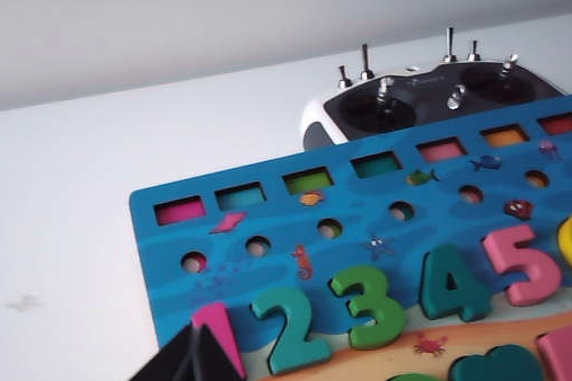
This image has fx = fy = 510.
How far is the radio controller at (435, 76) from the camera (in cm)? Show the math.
Physical size: about 16.0 cm
Edge pixels: (308, 103), (516, 59)
Size in pixels = sqrt((516 - 308)^2 + (103 - 59)^2) = 213 px
Depth = focal length * physical size / size in pixels = 510 * 16.0 / 213 = 38.3 cm
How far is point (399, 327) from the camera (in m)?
0.242
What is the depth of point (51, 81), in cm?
54.4
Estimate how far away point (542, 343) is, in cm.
24.3
